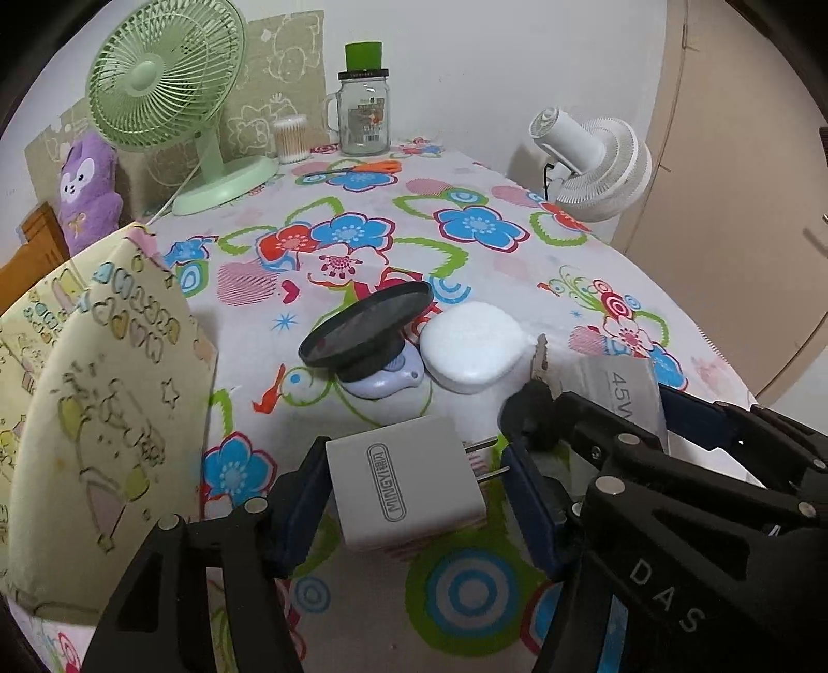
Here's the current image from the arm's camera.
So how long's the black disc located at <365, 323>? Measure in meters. 0.07
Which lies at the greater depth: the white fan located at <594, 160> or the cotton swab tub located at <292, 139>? white fan
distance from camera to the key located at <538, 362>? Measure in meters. 0.17
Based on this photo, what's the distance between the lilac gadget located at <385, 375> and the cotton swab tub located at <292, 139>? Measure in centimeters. 45
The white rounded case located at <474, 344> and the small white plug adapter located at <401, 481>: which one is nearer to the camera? small white plug adapter
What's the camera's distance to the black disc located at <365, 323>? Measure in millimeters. 151
